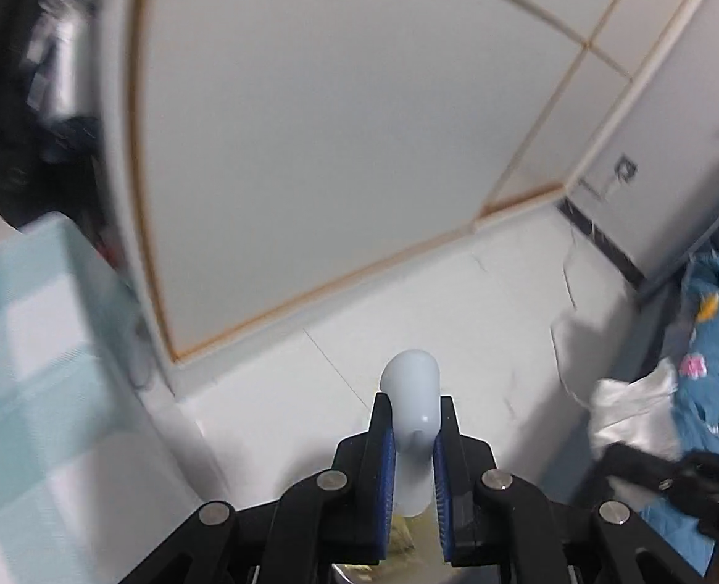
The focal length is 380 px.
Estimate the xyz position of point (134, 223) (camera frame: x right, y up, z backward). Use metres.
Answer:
(-0.220, 0.068, -0.319)

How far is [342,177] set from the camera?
493 millimetres

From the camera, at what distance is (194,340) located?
542 mm

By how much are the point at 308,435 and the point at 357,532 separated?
628 mm

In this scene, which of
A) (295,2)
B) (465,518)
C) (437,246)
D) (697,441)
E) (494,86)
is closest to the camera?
(465,518)

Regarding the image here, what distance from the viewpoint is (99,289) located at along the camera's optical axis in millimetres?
363

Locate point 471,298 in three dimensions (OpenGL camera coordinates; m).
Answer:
(0.299, -0.016, -0.985)

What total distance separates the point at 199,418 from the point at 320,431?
224 mm

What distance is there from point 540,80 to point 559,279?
766mm

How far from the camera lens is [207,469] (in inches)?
22.09

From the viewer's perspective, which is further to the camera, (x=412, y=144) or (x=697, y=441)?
(x=412, y=144)

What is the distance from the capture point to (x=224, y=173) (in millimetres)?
359

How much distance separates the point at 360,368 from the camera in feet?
2.514

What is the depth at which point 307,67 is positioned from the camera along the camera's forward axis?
317mm

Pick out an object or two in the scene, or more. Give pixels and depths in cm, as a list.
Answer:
- pale paper cup (412, 418): 10.2 cm

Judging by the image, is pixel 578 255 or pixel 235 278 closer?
pixel 235 278

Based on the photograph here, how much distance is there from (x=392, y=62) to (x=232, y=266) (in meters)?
0.321

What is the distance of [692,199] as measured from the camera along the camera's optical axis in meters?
1.022
